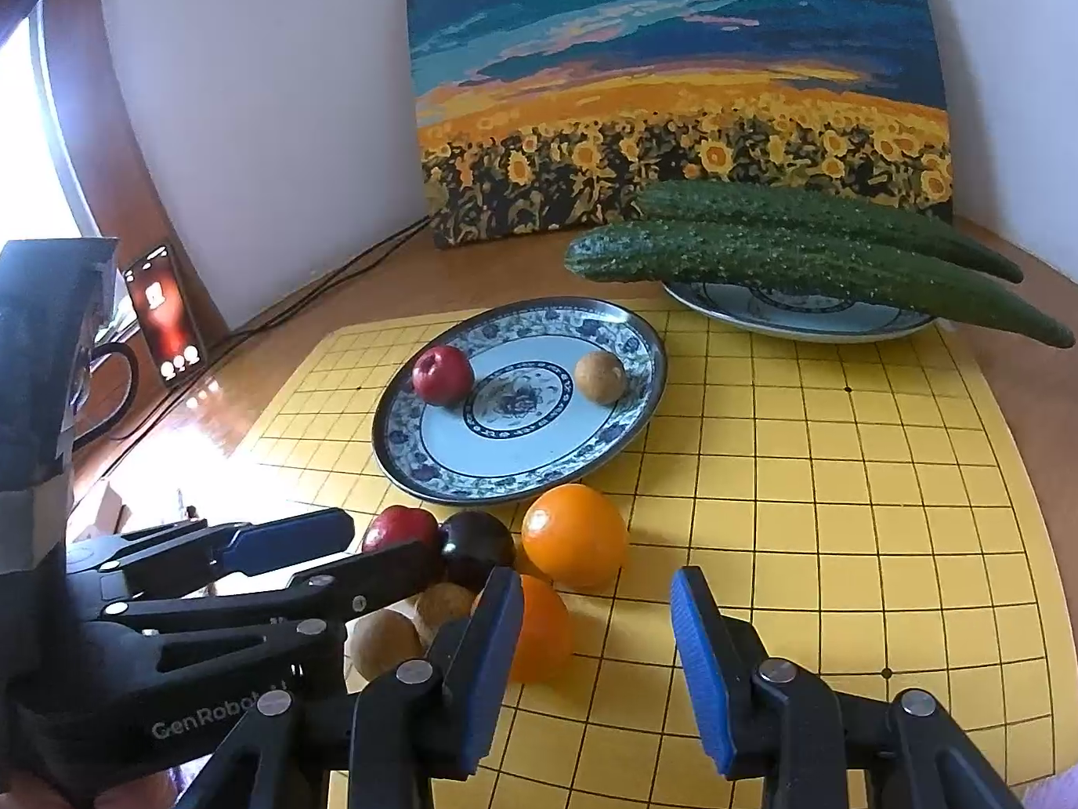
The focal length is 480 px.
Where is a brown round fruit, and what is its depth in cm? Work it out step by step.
Position in the image: (600, 377)
Opposite edges: (579, 359), (622, 394)
Size in pixels = sqrt((622 - 579)^2 + (394 - 359)^2) = 55 px
Physical size ≈ 2.5 cm
Depth = focal length * physical size / size in pixels = 480 * 2.5 / 55 = 21.8 cm
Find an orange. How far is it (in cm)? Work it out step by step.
Position in the image: (574, 536)
Opposite edges: (529, 509), (622, 563)
Size in pixels = sqrt((622 - 529)^2 + (563 - 509)^2) = 108 px
Physical size ≈ 3.5 cm
Depth = focal length * physical size / size in pixels = 480 * 3.5 / 108 = 15.6 cm
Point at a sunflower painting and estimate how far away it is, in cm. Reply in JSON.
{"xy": [583, 65], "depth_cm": 31.3}
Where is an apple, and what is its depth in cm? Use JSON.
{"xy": [439, 373], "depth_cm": 22.2}
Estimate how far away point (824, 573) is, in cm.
15.2
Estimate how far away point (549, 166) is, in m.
0.368
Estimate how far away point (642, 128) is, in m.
0.335
